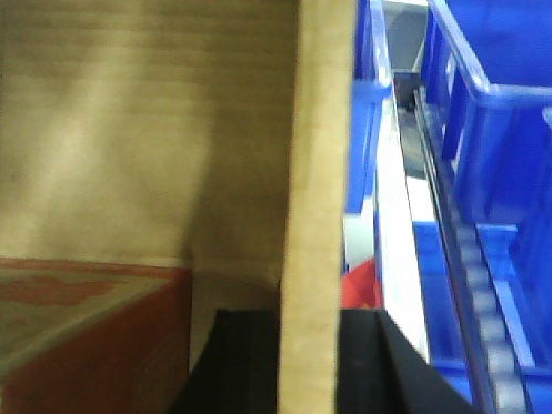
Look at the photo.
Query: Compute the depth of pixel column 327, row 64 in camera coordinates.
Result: Around 7.7 cm
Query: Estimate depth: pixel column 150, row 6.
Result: Around 25.6 cm
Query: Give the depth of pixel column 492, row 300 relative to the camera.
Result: Around 53.8 cm
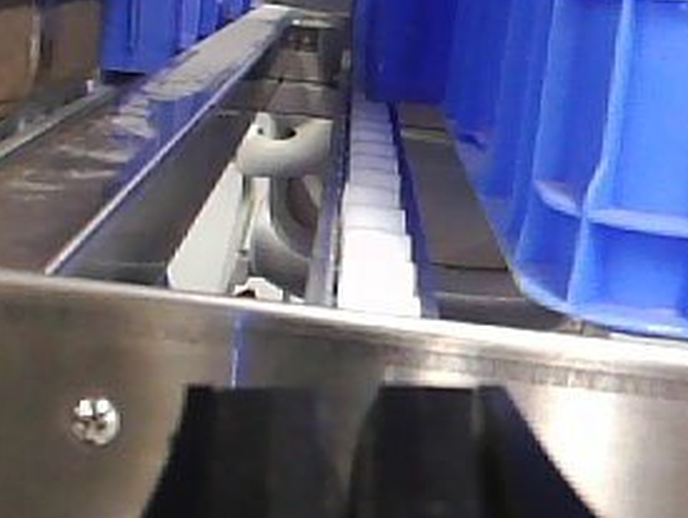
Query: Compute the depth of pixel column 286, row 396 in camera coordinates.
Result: Around 11.0 cm
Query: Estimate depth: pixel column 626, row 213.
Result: Around 29.8 cm
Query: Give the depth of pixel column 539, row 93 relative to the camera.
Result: Around 33.8 cm
